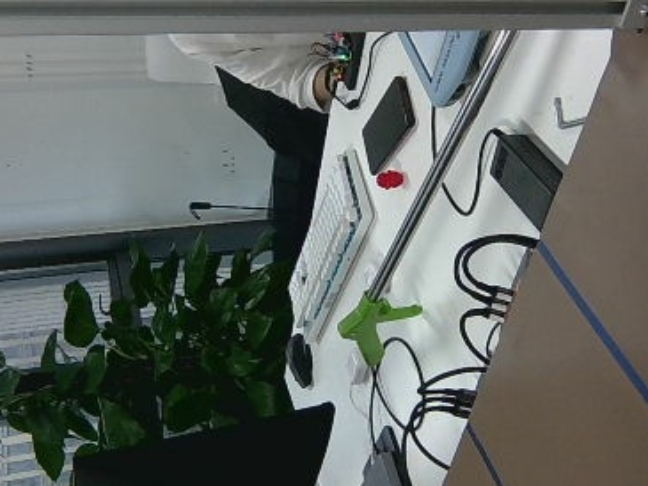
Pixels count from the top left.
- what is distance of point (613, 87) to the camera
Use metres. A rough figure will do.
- 0.55 m
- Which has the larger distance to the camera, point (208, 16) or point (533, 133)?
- point (533, 133)
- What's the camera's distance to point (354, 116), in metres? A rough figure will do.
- 1.22 m
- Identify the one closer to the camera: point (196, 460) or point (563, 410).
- point (563, 410)
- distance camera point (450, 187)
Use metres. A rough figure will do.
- 0.96 m
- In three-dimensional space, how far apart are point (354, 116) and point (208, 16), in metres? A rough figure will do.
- 0.81 m
